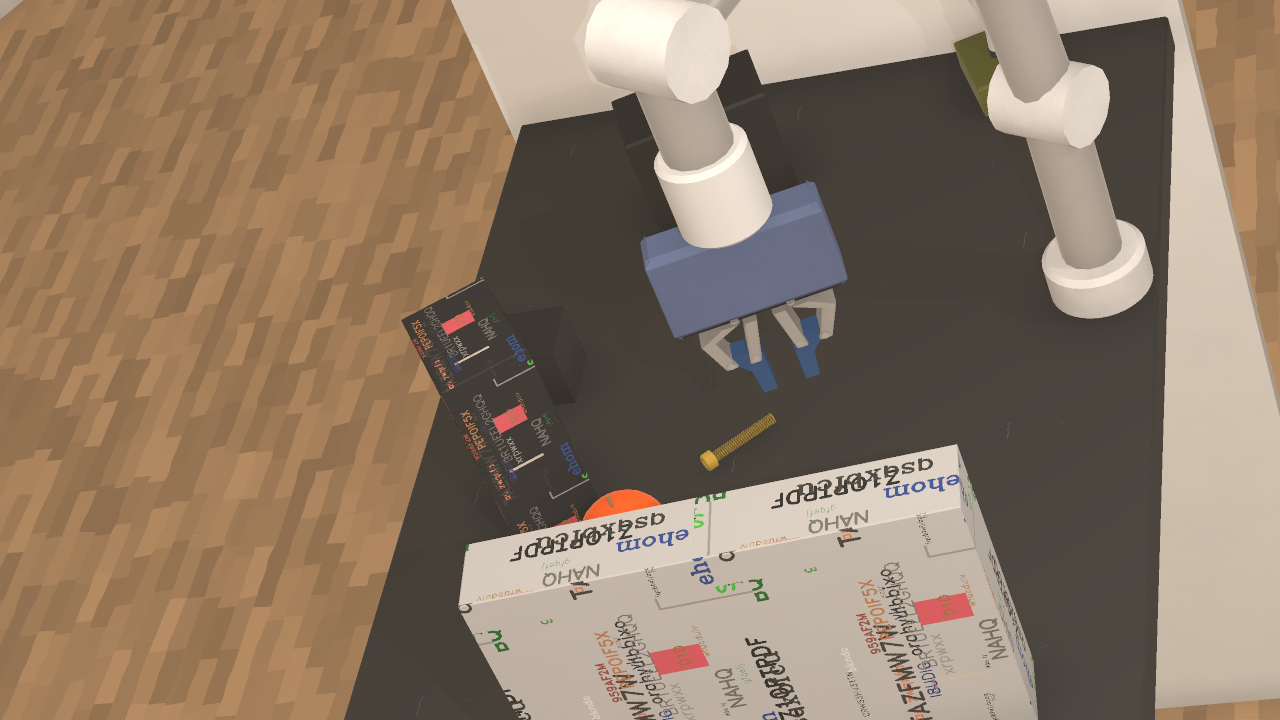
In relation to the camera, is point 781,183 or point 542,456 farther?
point 781,183

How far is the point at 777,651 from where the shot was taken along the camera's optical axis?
155.6 centimetres

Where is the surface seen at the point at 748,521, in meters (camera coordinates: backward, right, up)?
(-1.516, 0.060, -0.090)

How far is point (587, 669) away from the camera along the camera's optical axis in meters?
1.573

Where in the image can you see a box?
(501, 409)

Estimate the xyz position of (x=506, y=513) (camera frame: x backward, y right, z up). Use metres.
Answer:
(-1.798, -0.088, -0.101)

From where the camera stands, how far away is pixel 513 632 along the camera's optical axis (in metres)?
1.555

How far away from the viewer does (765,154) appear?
6.594ft

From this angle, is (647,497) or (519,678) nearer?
(519,678)

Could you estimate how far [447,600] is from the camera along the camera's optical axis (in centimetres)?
182.9

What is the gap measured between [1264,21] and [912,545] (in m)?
1.978

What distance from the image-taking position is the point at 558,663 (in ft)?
5.154

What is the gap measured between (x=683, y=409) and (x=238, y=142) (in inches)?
82.19

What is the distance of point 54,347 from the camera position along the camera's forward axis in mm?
3638

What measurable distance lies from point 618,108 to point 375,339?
1.440 metres

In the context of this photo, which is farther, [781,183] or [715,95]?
[781,183]

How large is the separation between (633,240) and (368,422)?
4.268ft

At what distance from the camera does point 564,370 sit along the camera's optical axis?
1924 mm
